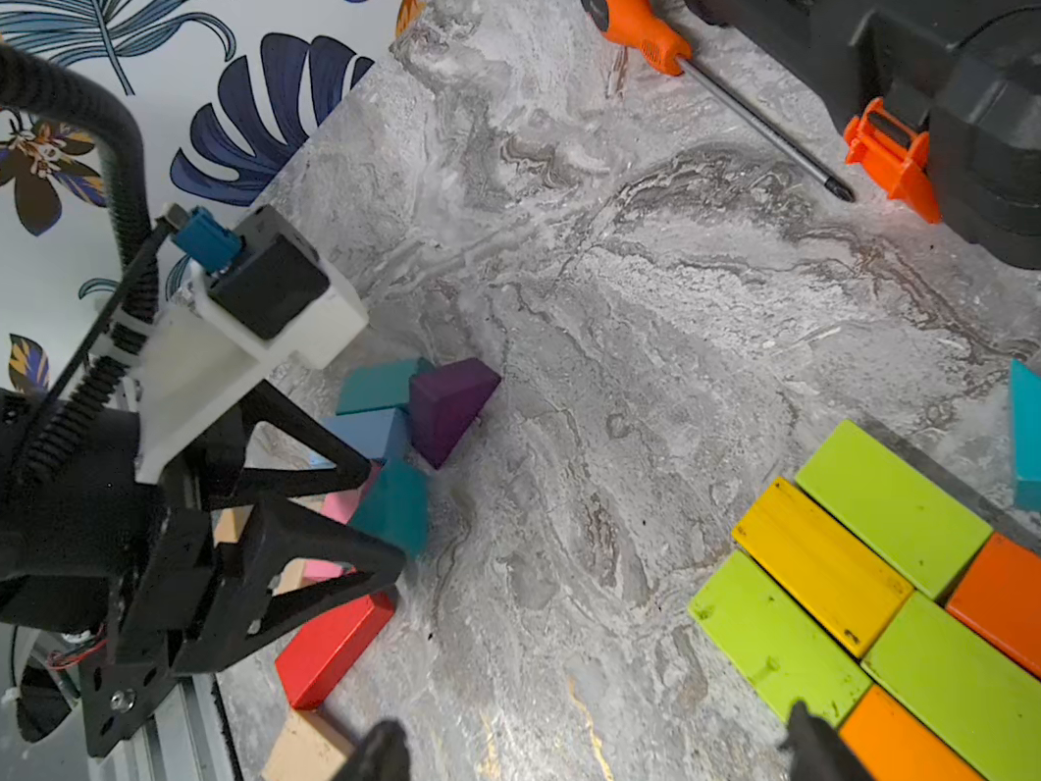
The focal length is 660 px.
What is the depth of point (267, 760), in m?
0.32
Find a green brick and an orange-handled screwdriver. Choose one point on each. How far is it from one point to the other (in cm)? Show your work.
Green brick: at (1034, 746), depth ≈ 18.6 cm
Orange-handled screwdriver: at (622, 14), depth ≈ 41.1 cm
Offset across the image ≈ 32.9 cm
Depth offset = 41.1 − 18.6 = 22.5 cm
Total distance = √(offset across the image² + depth offset²) = √(32.9² + 22.5²) = 39.9 cm
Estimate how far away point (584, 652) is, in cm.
27.2
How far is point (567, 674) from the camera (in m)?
0.27
